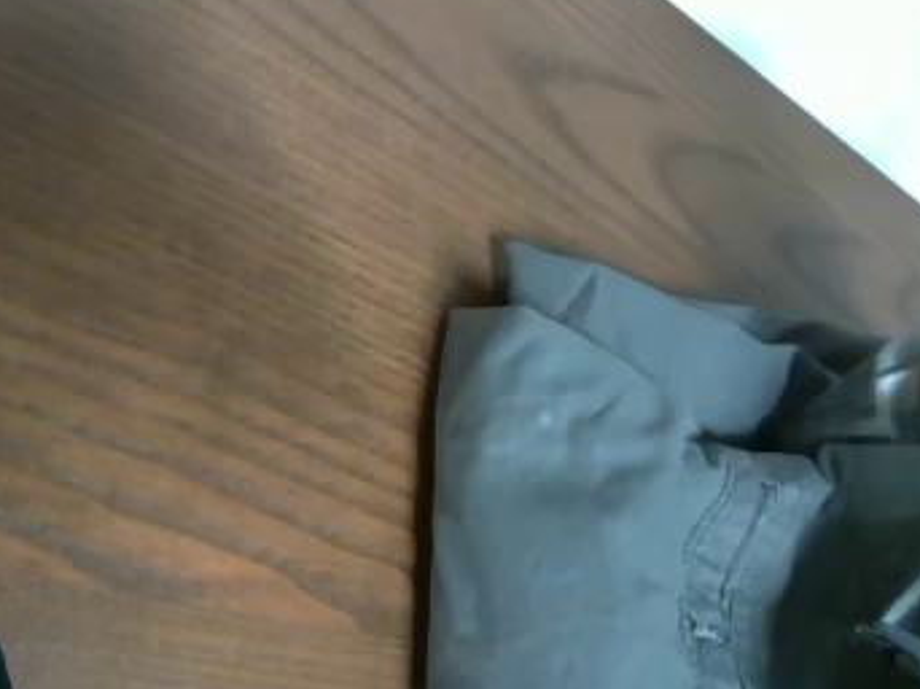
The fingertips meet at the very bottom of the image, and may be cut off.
Centering the tool tip on the grey cloth at (730, 472) calls for a sideways translation of 13.6cm to the right.
From the viewpoint of this photo, the grey cloth at (730, 472) is 38.9cm away.
